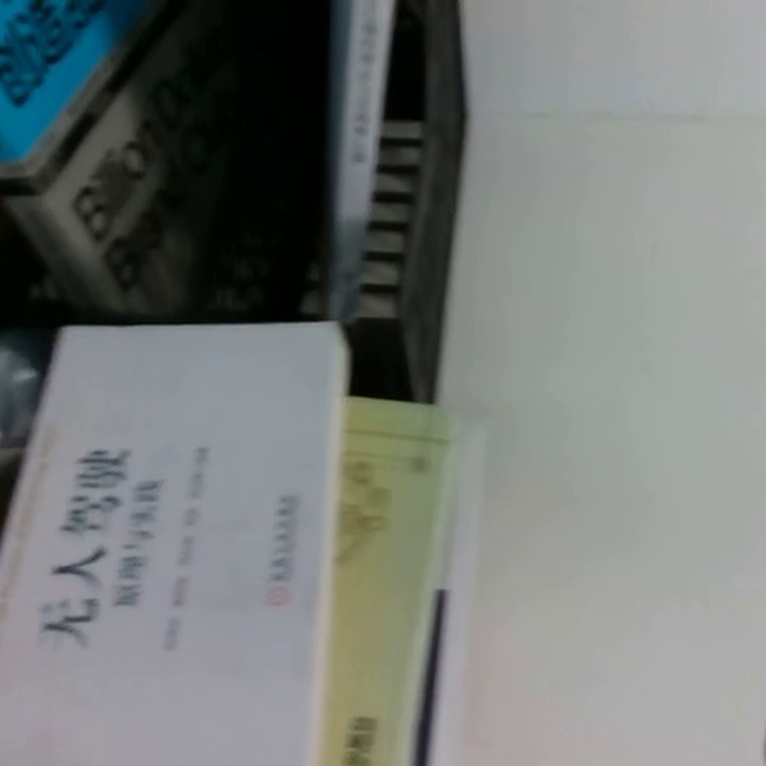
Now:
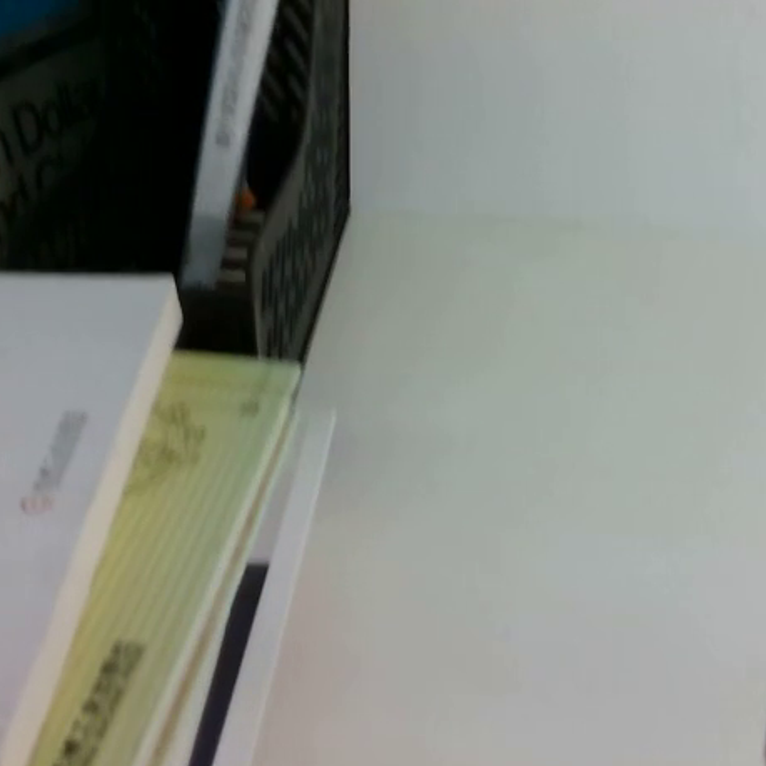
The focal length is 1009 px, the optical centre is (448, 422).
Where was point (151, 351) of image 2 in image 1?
[332, 414]
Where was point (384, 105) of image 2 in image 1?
[499, 8]
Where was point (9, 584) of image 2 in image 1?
[273, 684]
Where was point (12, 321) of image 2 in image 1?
[215, 388]
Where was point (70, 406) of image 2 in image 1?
[282, 488]
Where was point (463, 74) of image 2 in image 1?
out of view
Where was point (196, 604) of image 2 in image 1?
[408, 679]
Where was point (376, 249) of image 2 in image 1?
[495, 160]
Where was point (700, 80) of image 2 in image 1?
out of view
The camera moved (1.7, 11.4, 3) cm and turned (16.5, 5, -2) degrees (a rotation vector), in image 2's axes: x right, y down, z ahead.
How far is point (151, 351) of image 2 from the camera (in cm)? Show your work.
In image 1: (332, 414)
Lens distortion: small
With the camera's turn undone = (332, 414) rotated by (-16.5, -5, 2) degrees = (230, 708)
Disparity in y = 708 − 351 = 357 px
Pixels from centre = 708 − 422 = 286 px
Depth = (focal length × move down − pixels from centre × move ahead) ÷ disparity = (1009 × 11.4 − 286 × 3) ÷ 357 = (11502.6 − 858) ÷ 357 = 10644.6 ÷ 357 = 29.8 cm
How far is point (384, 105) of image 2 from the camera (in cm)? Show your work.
In image 1: (499, 8)
Lens distortion: small
With the camera's turn undone = (499, 8) rotated by (-16.5, -5, 2) degrees = (418, 320)
Disparity in y = 320 − 105 = 215 px
Pixels from centre = 320 − 422 = -102 px
Depth = (focal length × move down − pixels from centre × move ahead) ÷ disparity = (1009 × 11.4 − (-102) × 3) ÷ 215 = (11502.6 − (-306)) ÷ 215 = 11808.6 ÷ 215 = 54.9 cm
